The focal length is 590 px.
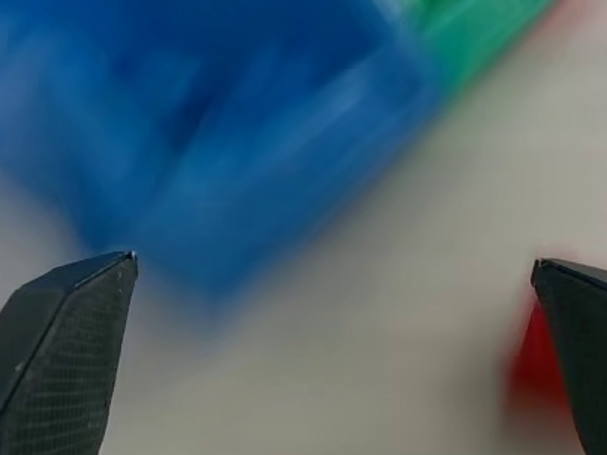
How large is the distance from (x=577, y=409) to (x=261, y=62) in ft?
0.605

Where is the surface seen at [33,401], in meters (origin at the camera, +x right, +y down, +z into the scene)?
(-0.029, 0.019, 0.063)

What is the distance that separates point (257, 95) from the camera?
0.762ft

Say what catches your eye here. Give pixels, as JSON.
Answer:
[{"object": "red block", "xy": [535, 356]}]

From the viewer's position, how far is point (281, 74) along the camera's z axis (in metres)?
0.226

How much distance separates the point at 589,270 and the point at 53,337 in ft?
0.254

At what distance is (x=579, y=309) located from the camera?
0.087 metres

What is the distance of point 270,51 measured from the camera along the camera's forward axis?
23.0cm

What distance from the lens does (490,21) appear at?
227 mm

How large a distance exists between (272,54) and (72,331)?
17.7cm

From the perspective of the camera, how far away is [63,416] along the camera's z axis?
6.9cm

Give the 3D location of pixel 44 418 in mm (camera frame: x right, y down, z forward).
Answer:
(-29, 21, 64)

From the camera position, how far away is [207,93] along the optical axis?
9.96 inches

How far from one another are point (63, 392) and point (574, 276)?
0.242ft

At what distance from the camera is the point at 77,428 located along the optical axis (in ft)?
0.238
